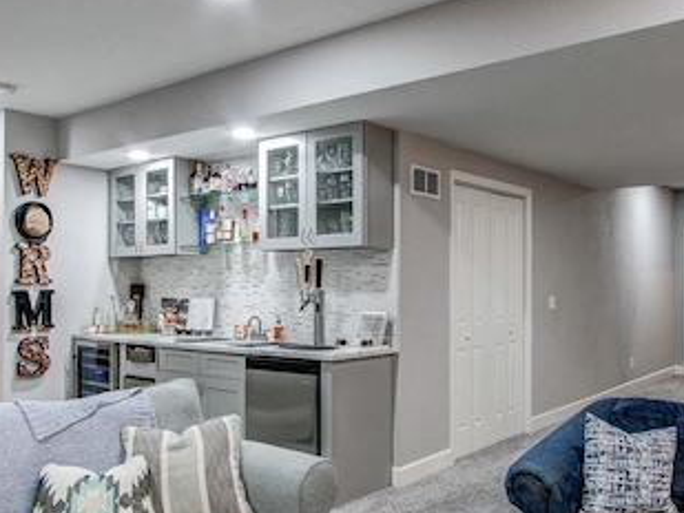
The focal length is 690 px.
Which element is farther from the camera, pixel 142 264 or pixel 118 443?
pixel 142 264

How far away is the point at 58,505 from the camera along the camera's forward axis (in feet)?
6.83

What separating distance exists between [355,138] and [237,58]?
839mm

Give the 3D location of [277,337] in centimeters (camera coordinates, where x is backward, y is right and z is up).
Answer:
(-498, -46, -59)

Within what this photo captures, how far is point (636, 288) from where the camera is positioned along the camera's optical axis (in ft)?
26.5

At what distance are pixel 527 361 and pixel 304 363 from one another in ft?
8.50

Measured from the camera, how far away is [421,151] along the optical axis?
4719 mm

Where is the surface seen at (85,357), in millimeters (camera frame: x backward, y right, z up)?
(-5651, -2085, -833)

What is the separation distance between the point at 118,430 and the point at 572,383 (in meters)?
5.20

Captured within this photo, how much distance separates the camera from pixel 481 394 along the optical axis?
528cm

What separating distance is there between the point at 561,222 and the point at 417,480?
3.16 meters

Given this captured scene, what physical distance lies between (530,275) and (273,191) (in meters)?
2.44

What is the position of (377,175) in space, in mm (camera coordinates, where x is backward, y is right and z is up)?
(-4401, 232, 503)

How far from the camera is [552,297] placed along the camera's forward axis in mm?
6269

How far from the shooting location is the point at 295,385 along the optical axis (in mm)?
4069

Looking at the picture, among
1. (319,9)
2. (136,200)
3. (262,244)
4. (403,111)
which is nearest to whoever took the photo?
(319,9)

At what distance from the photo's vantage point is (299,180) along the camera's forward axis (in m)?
4.64

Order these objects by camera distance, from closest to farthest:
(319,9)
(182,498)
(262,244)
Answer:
1. (182,498)
2. (319,9)
3. (262,244)

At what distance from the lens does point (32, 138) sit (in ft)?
18.4

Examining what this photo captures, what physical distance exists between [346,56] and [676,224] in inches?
278

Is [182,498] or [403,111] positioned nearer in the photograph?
[182,498]

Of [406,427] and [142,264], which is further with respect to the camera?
[142,264]

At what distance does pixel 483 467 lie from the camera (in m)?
4.71
